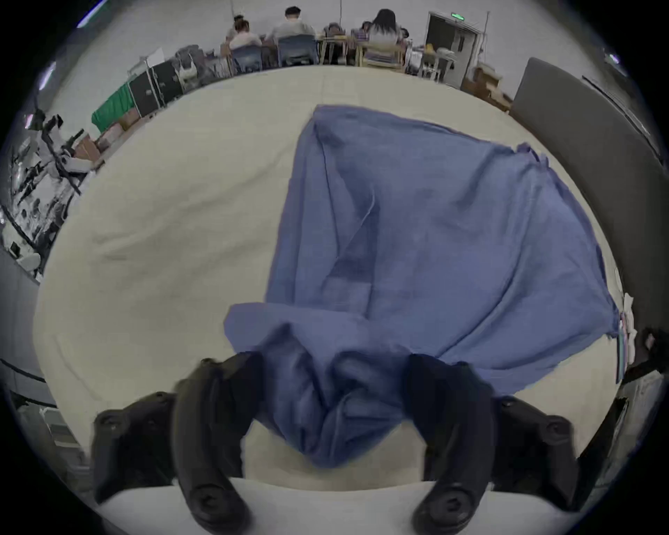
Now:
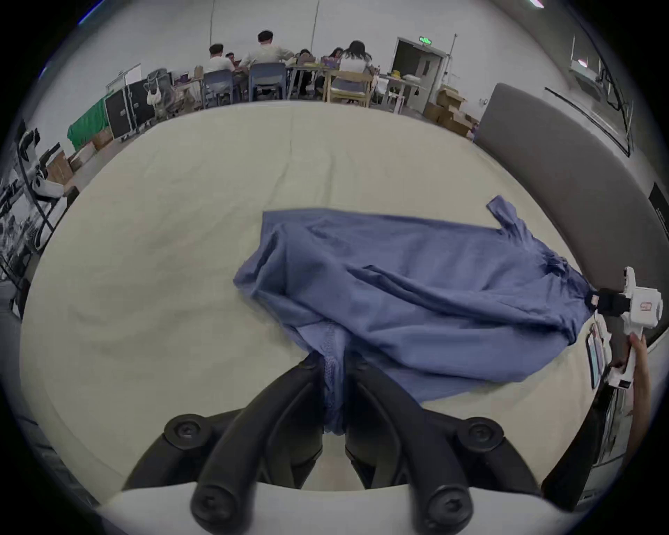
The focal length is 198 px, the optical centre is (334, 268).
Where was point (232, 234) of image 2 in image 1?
[265, 147]
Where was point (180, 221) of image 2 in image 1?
[211, 145]
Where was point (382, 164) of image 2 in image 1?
[418, 109]
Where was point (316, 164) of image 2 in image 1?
[351, 103]
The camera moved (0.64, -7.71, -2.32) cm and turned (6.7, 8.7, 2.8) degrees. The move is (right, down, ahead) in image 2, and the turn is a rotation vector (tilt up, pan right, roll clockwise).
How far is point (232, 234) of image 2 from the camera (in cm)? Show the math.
Same point in image 1: (265, 147)
Lens distortion: too large to triangulate
Estimated depth ≈ 23.0 cm
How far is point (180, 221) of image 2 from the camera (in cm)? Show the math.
Same point in image 1: (211, 145)
Lens distortion: too large to triangulate
Estimated depth ≈ 23.2 cm
